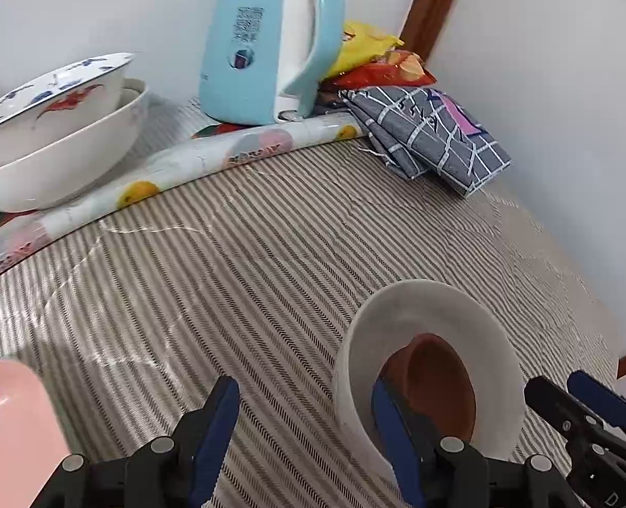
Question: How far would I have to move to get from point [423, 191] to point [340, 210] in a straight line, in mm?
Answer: Somewhere around 131 millimetres.

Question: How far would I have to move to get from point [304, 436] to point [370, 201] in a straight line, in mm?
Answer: Somewhere around 233 millimetres.

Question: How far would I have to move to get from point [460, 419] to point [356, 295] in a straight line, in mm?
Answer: Somewhere around 119 millimetres.

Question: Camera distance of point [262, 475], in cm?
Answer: About 14.2 centimetres from the camera.

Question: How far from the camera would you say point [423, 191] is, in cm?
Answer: Its depth is about 36.3 centimetres.

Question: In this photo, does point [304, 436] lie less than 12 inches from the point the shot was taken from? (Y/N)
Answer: Y.

